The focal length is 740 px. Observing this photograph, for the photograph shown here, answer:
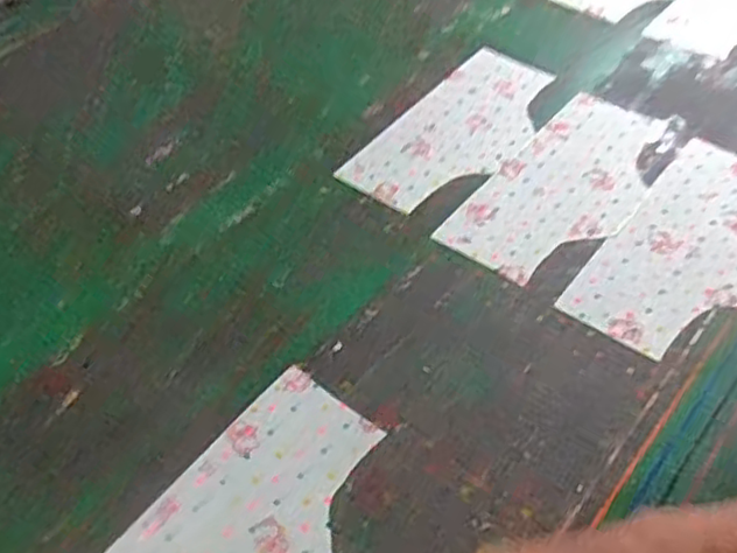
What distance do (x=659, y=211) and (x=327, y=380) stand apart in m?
0.40

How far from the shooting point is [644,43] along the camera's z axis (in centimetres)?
100.4

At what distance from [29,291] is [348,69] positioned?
49.0cm

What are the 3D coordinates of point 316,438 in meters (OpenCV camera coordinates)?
(-0.045, 0.141, 0.647)

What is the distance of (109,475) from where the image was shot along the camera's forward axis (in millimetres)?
663

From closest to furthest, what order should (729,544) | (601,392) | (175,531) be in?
(729,544) < (175,531) < (601,392)

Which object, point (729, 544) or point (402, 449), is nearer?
point (729, 544)

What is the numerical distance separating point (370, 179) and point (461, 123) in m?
0.14

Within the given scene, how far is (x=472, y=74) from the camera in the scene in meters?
0.96

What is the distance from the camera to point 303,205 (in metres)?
0.83

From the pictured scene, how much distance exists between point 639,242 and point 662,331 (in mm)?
114

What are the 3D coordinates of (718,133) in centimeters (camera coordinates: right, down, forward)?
(41.3, -16.8, 87.0)

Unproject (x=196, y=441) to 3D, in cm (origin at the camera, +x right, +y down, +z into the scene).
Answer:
(-15.5, 14.8, 67.0)

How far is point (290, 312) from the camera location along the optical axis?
74.9cm

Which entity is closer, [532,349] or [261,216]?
[532,349]

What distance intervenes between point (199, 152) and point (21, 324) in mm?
285

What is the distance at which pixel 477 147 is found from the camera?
0.89 metres

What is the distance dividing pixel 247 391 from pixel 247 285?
0.12m

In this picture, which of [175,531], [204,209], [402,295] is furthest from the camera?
[204,209]

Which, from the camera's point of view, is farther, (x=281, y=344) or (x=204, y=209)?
(x=204, y=209)

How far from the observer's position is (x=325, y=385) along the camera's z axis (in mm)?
685

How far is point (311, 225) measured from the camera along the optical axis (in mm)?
809

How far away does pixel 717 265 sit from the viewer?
0.76 m
